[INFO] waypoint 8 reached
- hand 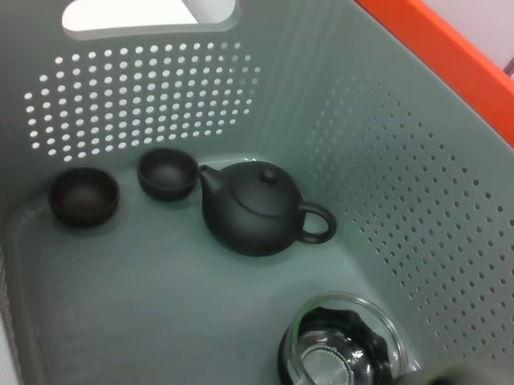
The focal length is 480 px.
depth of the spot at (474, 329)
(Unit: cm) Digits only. 32.0
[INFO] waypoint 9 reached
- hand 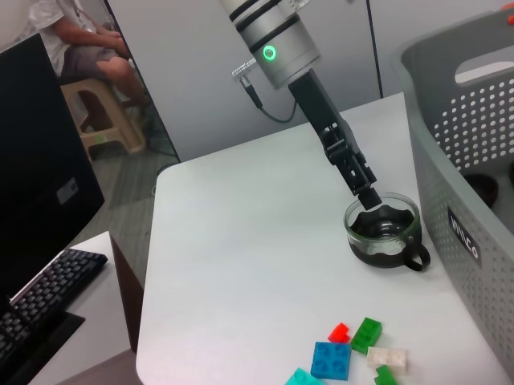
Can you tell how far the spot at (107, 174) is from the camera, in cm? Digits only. 236.9
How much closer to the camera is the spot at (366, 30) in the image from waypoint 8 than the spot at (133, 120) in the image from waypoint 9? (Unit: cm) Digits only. 209.6
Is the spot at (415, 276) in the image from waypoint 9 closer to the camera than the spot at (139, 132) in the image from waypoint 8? no
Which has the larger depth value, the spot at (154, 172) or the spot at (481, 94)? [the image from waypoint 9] spot at (154, 172)
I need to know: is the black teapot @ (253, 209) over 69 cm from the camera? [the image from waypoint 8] no
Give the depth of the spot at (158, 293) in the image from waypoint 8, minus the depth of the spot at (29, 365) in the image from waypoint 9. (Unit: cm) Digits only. -46.2
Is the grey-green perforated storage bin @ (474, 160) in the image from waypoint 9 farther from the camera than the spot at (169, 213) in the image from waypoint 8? yes
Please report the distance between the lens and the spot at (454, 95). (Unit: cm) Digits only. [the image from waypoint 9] 49.2
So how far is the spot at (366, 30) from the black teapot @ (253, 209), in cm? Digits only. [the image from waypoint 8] 14.7
